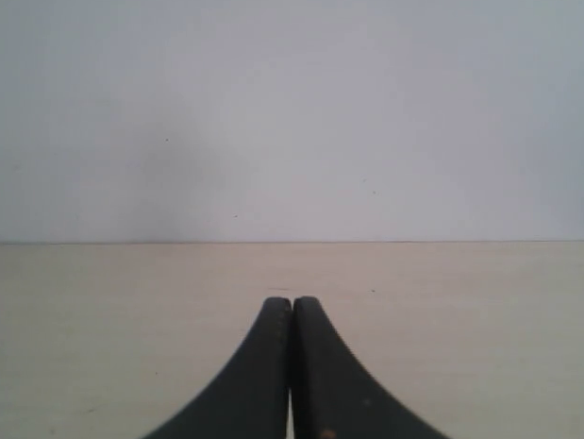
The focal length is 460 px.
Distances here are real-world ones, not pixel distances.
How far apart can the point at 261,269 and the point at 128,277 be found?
175 millimetres

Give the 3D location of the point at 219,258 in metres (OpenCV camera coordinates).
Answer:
(-0.103, 0.055, 0.662)

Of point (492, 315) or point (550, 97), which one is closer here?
point (492, 315)

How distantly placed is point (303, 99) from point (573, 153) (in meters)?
0.376

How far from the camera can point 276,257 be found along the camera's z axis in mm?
663

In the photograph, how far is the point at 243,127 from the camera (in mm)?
640

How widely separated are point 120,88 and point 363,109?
1.091 feet

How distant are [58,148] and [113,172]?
0.273 ft

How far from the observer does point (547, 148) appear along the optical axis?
639 millimetres

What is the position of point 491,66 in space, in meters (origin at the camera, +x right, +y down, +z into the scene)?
(0.256, -0.197, 0.596)

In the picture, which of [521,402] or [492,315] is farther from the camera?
[492,315]

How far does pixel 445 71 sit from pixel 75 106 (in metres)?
0.503

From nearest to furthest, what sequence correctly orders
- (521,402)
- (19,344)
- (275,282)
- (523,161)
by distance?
(521,402), (19,344), (275,282), (523,161)

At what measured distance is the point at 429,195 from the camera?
26.47 inches

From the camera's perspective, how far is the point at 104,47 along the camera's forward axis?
613 mm

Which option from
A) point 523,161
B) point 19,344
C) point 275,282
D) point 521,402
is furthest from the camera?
point 523,161

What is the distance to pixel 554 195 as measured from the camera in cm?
66.5

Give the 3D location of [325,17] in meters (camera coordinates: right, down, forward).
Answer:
(0.041, -0.253, 0.577)

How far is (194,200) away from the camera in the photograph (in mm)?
687

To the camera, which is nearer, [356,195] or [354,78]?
[354,78]

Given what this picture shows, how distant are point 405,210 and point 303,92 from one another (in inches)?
8.91

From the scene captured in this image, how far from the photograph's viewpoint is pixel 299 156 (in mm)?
653

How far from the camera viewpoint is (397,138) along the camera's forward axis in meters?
0.639
